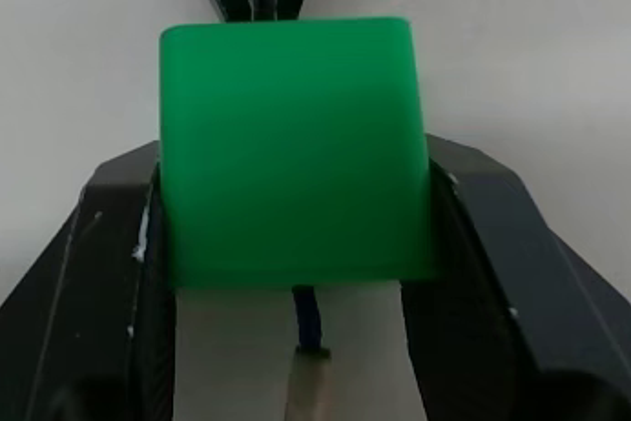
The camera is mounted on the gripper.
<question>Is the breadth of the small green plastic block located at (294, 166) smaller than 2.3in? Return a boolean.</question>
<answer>True</answer>
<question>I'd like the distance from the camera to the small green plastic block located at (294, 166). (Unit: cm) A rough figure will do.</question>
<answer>7cm.</answer>
